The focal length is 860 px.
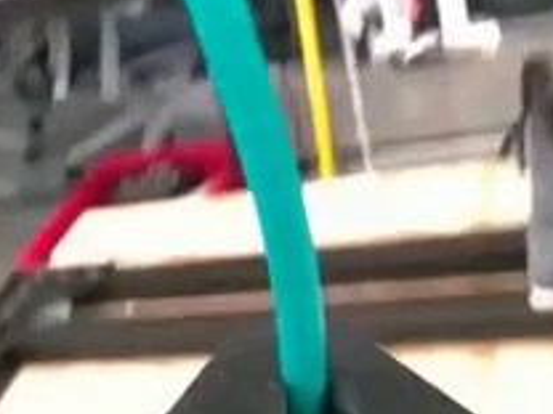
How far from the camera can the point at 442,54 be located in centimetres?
299.5

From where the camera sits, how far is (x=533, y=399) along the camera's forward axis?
37.0cm

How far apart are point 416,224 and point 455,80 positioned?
2.335 metres

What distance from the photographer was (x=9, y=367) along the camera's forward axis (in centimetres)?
47.6

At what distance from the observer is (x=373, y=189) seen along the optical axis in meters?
0.567

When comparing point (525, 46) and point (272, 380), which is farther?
point (525, 46)

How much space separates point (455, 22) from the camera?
300.2cm

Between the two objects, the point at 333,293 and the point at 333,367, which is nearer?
the point at 333,367

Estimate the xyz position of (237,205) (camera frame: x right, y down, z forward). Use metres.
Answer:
(-0.028, -0.001, 0.589)

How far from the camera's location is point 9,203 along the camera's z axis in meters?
2.912

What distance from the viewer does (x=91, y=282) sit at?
1.655 feet

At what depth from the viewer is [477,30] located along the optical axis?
2985 millimetres

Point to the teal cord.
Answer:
[296,362]

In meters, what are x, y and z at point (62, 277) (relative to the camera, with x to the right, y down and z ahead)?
(-0.131, 0.043, 0.516)

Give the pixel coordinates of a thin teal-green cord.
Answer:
(211, 17)

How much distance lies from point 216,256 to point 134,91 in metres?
2.377

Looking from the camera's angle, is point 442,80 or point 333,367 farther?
point 442,80

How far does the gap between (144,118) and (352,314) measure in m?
2.513

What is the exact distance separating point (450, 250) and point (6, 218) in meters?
2.553
